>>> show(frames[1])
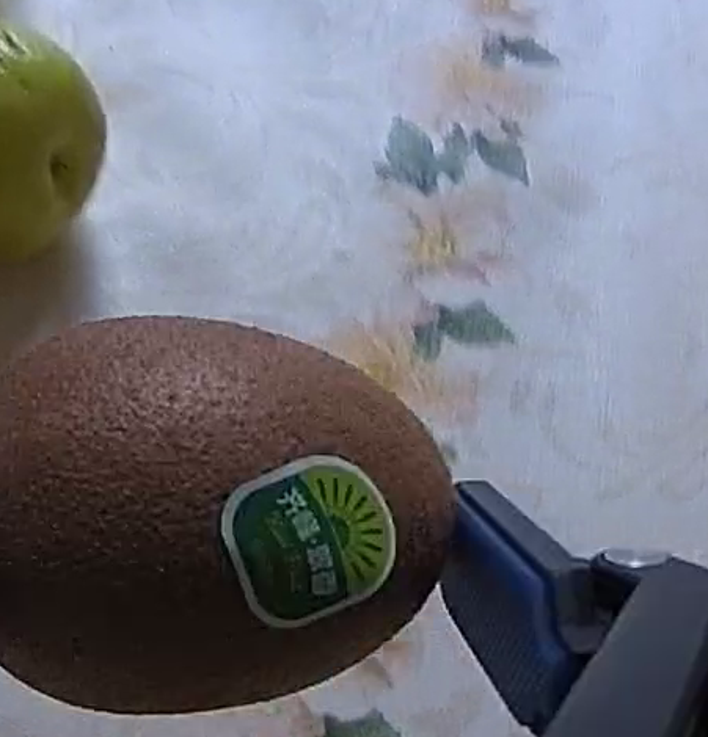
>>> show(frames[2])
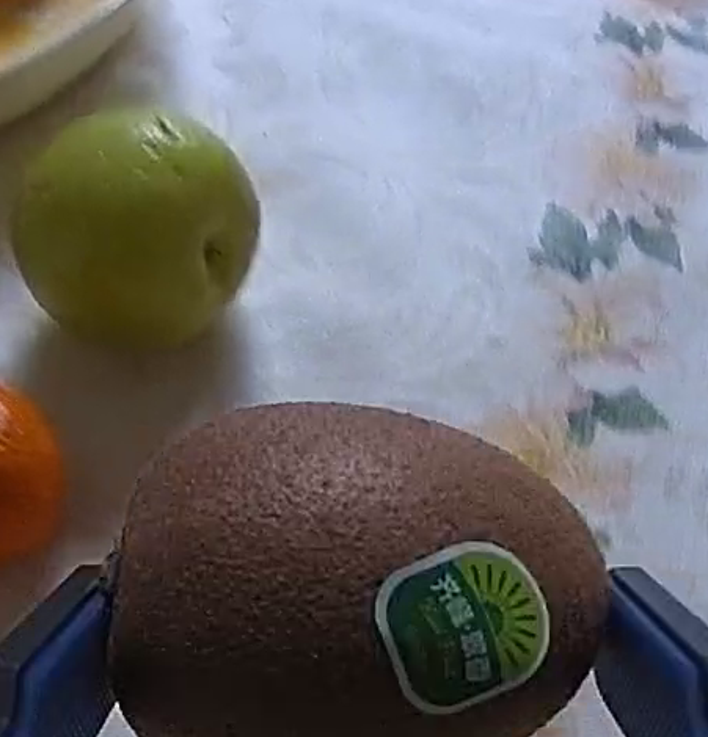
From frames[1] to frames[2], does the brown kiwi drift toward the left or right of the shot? right
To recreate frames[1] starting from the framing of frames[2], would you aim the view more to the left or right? right
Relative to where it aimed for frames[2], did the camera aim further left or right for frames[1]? right
